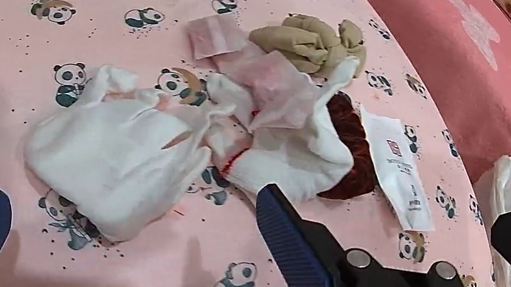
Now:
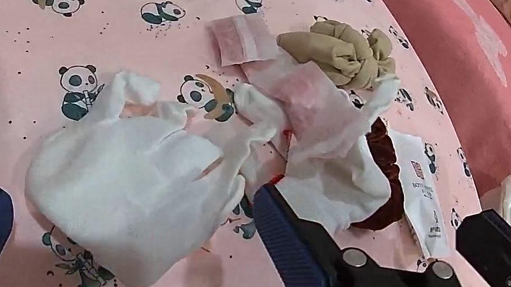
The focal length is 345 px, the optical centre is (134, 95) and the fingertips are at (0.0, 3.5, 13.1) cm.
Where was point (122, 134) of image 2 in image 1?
[103, 114]
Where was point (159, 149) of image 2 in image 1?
[133, 124]
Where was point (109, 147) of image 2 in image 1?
[92, 124]
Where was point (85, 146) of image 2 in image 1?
[73, 124]
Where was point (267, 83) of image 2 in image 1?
[234, 71]
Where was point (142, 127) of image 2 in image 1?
[120, 107]
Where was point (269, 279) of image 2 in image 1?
[241, 243]
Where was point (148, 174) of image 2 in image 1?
[124, 143]
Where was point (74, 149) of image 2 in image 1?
[64, 127]
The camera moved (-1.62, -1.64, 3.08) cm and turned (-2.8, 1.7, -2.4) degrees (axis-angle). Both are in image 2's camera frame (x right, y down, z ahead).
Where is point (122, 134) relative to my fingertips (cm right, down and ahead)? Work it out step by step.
Match in image 1: (103, 114)
Lens distortion: small
Without the rotation = (103, 114) rotated by (2.8, -1.7, 2.4) degrees = (92, 96)
Parallax in y = 96 − 134 = -38 px
Pixels from centre = 96 − 95 = 1 px
Depth = (focal length × move down − pixels from centre × move ahead) / parallax = (345 × (-1.64) − 1 × 3.08) / (-38) = (-565.8 − 3.08) / (-38) = -568.88 / (-38) = 15.0 cm
Right of the camera = (x − centre x) × depth / focal length = (122 − 134) × 15.0 / 345 = -0.5 cm
Down from the camera = (y − centre y) × depth / focal length = (134 − 95) × 15.0 / 345 = 1.7 cm
From the fingertips = (right, down, depth) − fingertips = (-0.5, 1.7, 15.0) − (0.0, 3.5, 13.1) = (-0.5, -1.8, 1.9) cm
Would closing now pinch that exact spot? no
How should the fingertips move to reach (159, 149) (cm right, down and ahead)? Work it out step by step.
Match in image 1: (133, 124)
Lens distortion: small
Without the rotation = (133, 124) rotated by (2.8, -1.7, 2.4) degrees = (122, 107)
Parallax in y = 107 − 149 = -42 px
Pixels from centre = 107 − 95 = 12 px
Depth = (focal length × move down − pixels from centre × move ahead) / parallax = (345 × (-1.64) − 12 × 3.08) / (-42) = (-565.8 − 36.96) / (-42) = -602.76 / (-42) = 14.4 cm
Right of the camera = (x − centre x) × depth / focal length = (159 − 134) × 14.4 / 345 = 1.0 cm
Down from the camera = (y − centre y) × depth / focal length = (149 − 95) × 14.4 / 345 = 2.3 cm
From the fingertips = (right, down, depth) − fingertips = (1.0, 2.3, 14.4) − (0.0, 3.5, 13.1) = (1.0, -1.2, 1.3) cm
Would closing now pinch that exact spot? no
